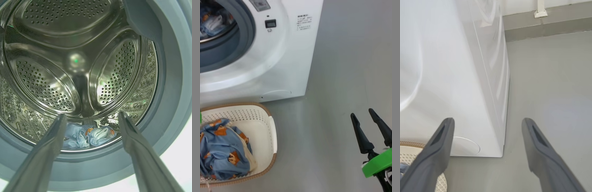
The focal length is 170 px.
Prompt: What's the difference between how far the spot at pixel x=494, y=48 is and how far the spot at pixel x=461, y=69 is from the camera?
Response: 15.2cm.

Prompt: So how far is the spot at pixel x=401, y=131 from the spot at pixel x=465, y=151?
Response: 18.1cm.

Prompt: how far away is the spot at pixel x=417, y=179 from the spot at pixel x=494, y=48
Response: 39.4cm.

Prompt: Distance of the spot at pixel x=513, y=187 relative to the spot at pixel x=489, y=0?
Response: 45.5cm.

